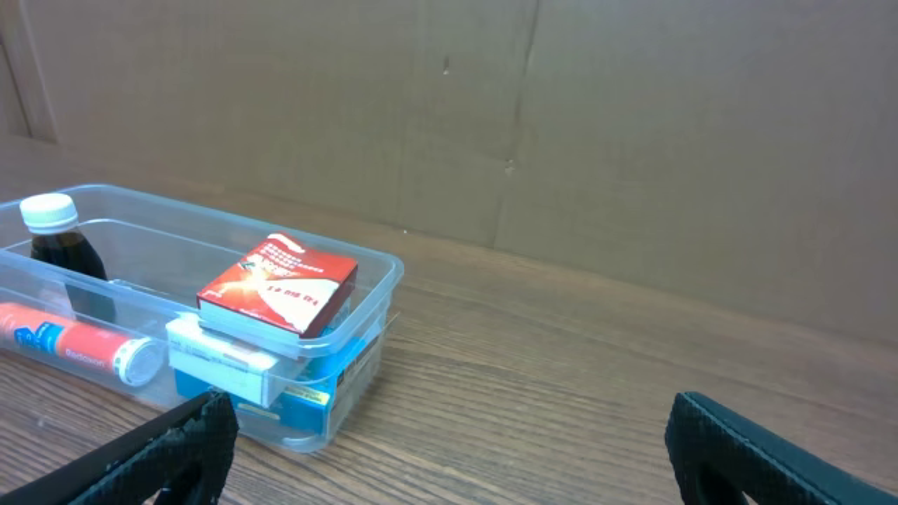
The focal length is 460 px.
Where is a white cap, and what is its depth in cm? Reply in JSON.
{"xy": [48, 209], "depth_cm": 32.9}
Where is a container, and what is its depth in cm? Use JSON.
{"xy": [166, 240], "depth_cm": 42.2}
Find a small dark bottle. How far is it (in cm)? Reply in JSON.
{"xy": [63, 250], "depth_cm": 34.3}
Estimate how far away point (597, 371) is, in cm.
42.9
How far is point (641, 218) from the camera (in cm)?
57.2
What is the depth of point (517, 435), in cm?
34.6
